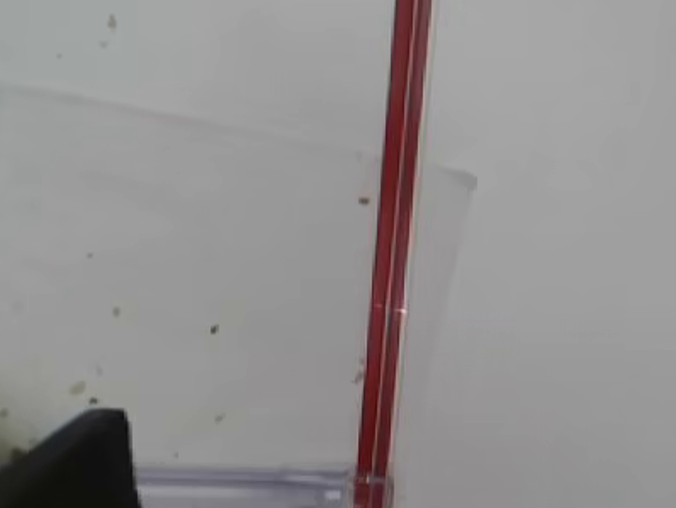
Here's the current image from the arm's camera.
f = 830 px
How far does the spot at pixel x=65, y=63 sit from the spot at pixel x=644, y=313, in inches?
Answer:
7.6 inches or so.
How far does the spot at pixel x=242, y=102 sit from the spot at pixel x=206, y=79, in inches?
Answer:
0.5 inches or so.
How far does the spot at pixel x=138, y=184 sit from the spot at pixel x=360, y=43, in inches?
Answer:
3.0 inches or so.
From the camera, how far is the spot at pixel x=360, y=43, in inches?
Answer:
Approximately 9.5 inches.
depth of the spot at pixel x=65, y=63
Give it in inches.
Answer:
About 9.5 inches.
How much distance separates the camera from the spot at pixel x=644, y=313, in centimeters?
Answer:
26.4 centimeters or so.
